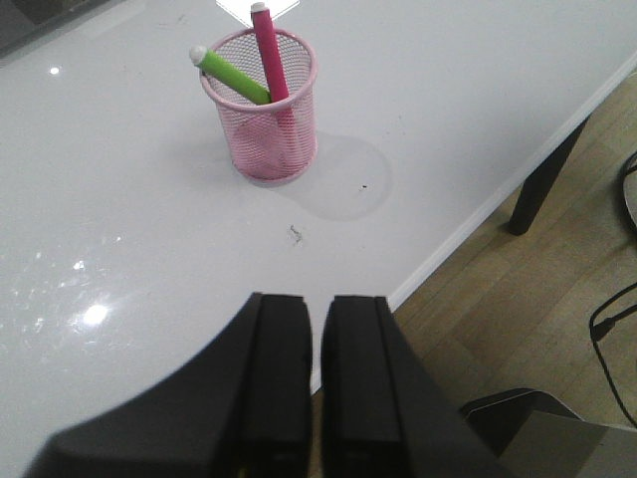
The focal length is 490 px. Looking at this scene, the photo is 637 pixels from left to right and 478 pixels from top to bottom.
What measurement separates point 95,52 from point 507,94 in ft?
1.418

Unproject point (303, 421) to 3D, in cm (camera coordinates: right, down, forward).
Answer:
(-0.3, 3.2, 7.6)

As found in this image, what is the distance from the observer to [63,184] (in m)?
0.444

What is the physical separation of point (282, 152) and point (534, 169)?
225 mm

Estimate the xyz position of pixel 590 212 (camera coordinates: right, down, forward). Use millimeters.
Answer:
(720, -11, 1306)

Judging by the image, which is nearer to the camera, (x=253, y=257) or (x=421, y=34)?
(x=253, y=257)

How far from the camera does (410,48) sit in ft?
1.690

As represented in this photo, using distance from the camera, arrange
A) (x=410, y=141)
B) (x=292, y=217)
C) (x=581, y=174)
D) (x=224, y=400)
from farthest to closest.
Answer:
1. (x=581, y=174)
2. (x=410, y=141)
3. (x=292, y=217)
4. (x=224, y=400)

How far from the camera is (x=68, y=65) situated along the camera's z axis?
524mm

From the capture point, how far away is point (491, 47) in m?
0.510

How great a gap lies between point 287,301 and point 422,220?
31.3 cm

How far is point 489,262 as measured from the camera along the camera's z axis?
1.246 metres

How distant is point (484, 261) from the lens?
124.8 cm

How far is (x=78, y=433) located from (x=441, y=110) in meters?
0.451

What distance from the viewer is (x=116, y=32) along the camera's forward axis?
54.7cm

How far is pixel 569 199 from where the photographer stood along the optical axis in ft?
4.363

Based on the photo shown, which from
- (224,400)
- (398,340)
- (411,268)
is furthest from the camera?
(411,268)

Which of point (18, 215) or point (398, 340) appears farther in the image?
point (18, 215)

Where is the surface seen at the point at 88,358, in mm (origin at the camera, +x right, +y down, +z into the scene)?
(-171, 104, 363)

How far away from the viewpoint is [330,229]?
0.409 m

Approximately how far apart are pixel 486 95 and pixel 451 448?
0.459m

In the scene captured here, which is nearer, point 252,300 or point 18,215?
point 252,300

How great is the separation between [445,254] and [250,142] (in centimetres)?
18.1
